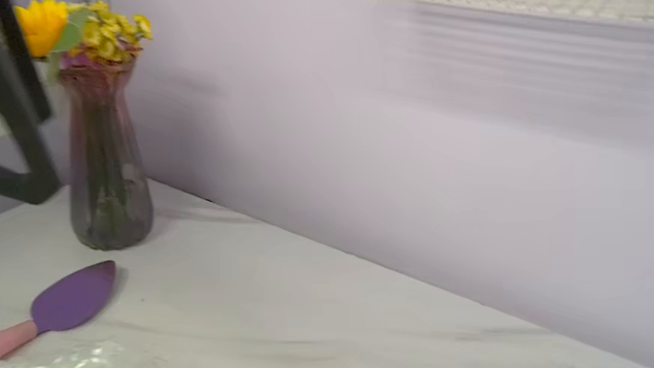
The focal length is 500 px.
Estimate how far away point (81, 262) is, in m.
0.63
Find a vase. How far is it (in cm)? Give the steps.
Location: (110, 205)
Edges: (99, 61), (114, 249)
Span in pixels = √((114 − 99)² + (249 − 61)²) = 189 px
Real span ≈ 21.8 cm
Distance = focal length × real span ÷ span in pixels = 500 × 21.8 ÷ 189 = 57.7 cm
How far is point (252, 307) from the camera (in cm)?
56.3
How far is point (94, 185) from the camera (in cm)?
61.2
